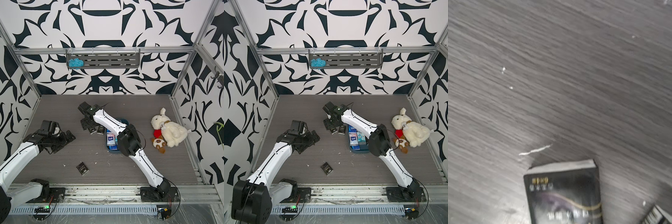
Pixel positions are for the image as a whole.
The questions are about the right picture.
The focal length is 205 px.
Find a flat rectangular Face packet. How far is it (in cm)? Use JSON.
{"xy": [566, 217], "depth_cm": 12.6}
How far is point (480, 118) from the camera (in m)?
0.148
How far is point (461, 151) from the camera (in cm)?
15.2
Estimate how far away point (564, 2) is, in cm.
13.4
